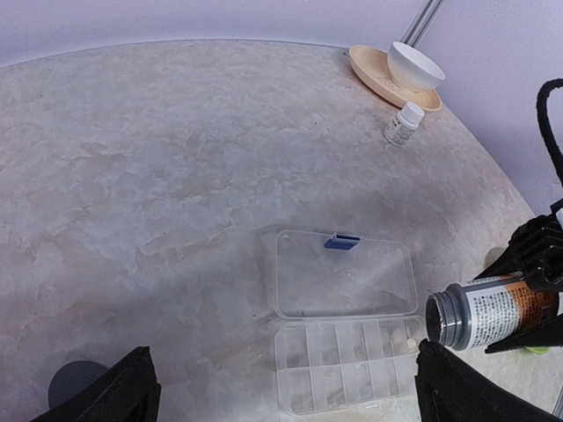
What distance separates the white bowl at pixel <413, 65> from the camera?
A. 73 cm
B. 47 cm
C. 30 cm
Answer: B
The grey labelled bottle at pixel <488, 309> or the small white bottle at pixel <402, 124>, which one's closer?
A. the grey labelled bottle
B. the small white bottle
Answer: A
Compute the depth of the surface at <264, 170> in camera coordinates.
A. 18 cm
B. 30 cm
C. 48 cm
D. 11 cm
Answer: B
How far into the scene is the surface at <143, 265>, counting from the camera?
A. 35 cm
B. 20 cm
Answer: B
